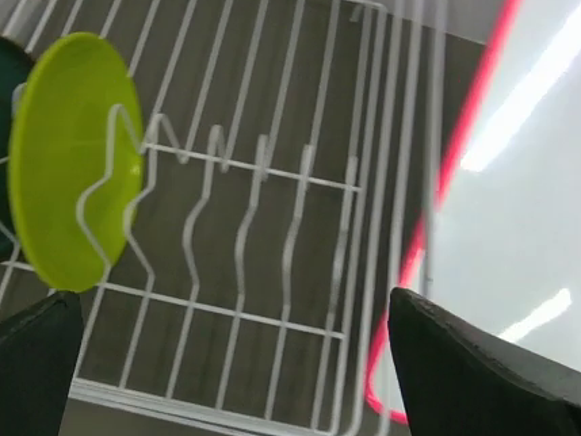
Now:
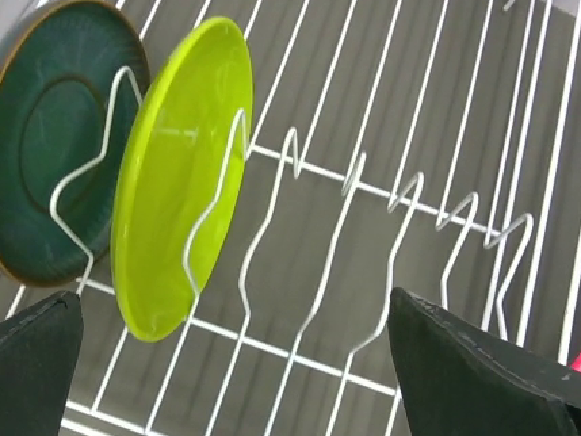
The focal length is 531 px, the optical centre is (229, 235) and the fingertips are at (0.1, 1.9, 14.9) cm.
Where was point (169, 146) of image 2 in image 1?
[54, 141]
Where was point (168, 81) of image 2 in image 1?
[34, 84]
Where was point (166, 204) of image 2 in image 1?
[63, 189]
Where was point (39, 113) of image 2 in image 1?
out of view
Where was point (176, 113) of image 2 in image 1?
[53, 111]
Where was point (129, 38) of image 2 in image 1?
[23, 61]
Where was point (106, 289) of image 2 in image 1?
[30, 267]
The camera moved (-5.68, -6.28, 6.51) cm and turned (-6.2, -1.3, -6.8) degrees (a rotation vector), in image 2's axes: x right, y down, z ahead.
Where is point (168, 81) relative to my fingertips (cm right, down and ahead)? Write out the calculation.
Match in image 1: (34, 84)
Lens distortion: small
Without the rotation = (34, 84) rotated by (6.2, 1.3, 6.8) degrees = (63, -1)
Disparity in x = 63 - 168 = -105 px
Pixels from centre = 63 - 229 = -166 px
Depth = (focal length · move right - pixels from centre · move ahead) / disparity = (531 · (-5.68) - (-166) · 6.51) / (-105) = (-3016.08 - (-1080.66)) / (-105) = -1935.42 / (-105) = 18.4 cm
Right of the camera = (x - centre x) · depth / focal length = (168 - 229) · 18.4 / 531 = -2.1 cm
Down from the camera = (y - centre y) · depth / focal length = (81 - 235) · 18.4 / 531 = -5.3 cm
From the fingertips = (right, down, depth) - fingertips = (-2.1, -5.3, 18.4) - (0.1, 1.9, 14.9) = (-2.2, -7.2, 3.5) cm
Between the fingers? no
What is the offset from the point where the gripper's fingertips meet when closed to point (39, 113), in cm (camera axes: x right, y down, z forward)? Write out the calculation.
Match in image 1: out of view, so can't triangulate
Estimated depth ≈ 23.1 cm
Right of the camera = (x - centre x) · depth / focal length = (39 - 229) · 23.1 / 531 = -8.3 cm
Down from the camera = (y - centre y) · depth / focal length = (113 - 235) · 23.1 / 531 = -5.3 cm
From the fingertips = (right, down, depth) - fingertips = (-8.3, -5.3, 23.1) - (0.1, 1.9, 14.9) = (-8.4, -7.2, 8.2) cm
Between the fingers? no
